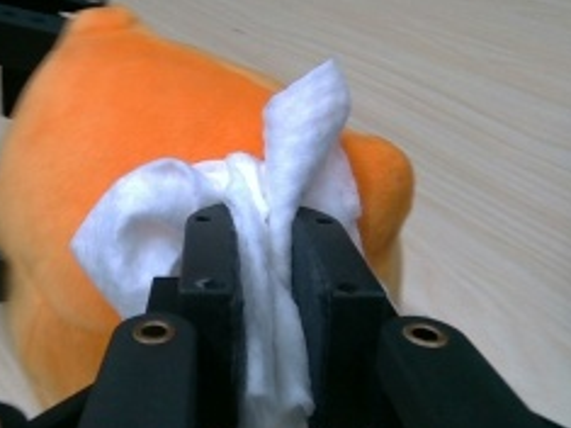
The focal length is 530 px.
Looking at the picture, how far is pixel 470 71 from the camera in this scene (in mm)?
355

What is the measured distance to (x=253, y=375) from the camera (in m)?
0.079

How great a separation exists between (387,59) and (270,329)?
318 millimetres

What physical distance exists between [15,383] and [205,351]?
0.180 meters

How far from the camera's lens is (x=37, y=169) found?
11.2 centimetres

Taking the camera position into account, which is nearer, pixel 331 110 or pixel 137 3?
pixel 331 110

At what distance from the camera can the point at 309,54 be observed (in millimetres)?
382

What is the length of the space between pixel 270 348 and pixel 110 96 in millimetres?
83

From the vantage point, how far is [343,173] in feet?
0.403

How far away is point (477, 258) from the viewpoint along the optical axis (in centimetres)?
25.0

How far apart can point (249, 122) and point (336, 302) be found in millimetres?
64

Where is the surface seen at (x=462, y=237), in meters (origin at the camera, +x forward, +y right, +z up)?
(0.260, 0.081, -0.011)

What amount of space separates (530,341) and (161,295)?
0.610 feet

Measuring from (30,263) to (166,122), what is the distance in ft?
0.160

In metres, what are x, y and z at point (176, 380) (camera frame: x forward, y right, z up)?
(0.057, -0.012, -0.018)

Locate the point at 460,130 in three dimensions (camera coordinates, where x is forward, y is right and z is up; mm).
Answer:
(314, 97, 47)

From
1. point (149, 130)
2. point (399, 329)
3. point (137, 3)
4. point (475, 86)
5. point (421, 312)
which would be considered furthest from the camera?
point (137, 3)

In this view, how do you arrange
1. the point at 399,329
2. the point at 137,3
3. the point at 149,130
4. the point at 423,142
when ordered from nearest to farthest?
the point at 399,329
the point at 149,130
the point at 423,142
the point at 137,3

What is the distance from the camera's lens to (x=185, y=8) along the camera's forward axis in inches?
17.68

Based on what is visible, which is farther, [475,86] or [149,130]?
[475,86]

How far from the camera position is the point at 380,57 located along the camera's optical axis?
374 millimetres

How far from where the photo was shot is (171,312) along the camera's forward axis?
7.6 centimetres
